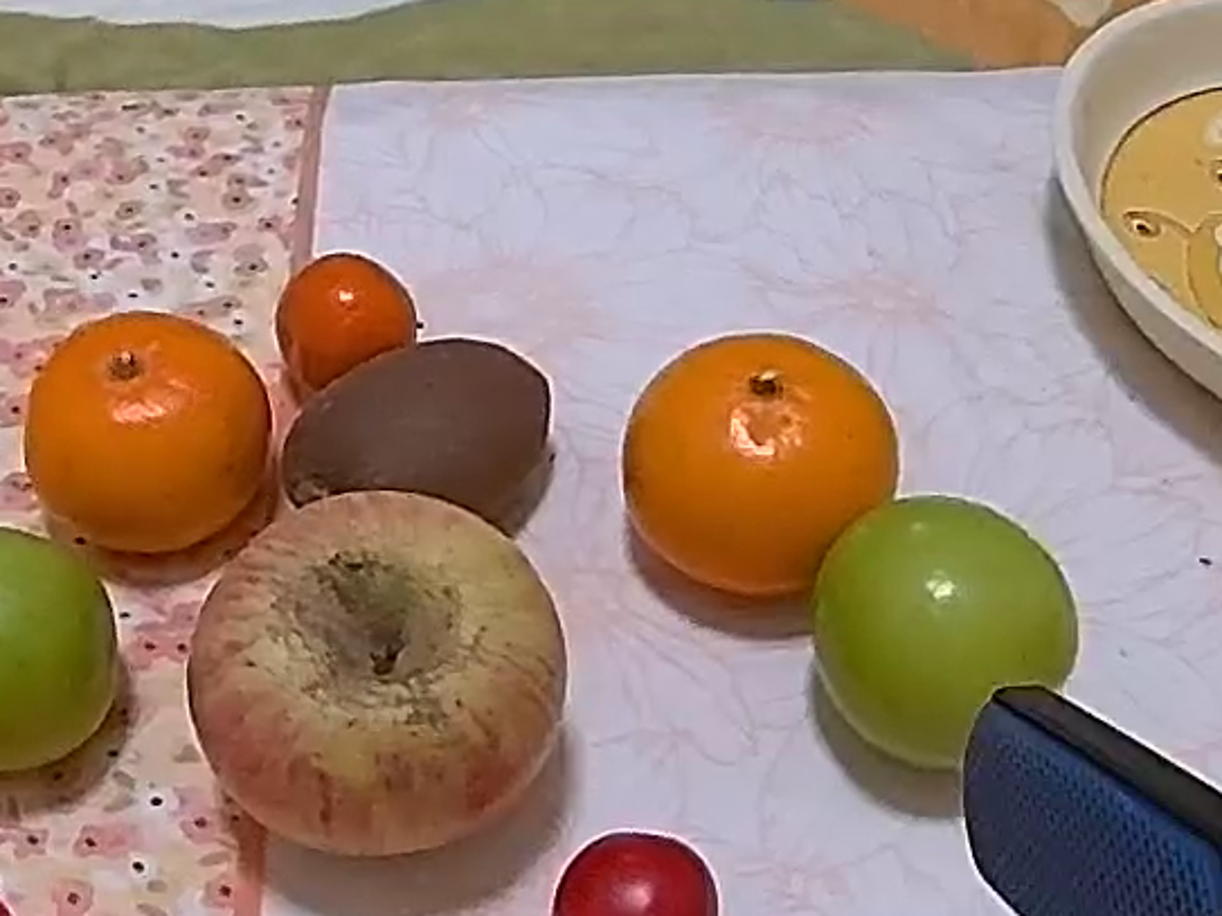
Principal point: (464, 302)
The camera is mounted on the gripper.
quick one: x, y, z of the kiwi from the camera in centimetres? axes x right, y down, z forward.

(0.4, 1.9, 37.9)

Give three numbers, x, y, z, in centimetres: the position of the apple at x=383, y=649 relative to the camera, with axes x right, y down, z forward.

(-0.8, 5.8, 30.7)

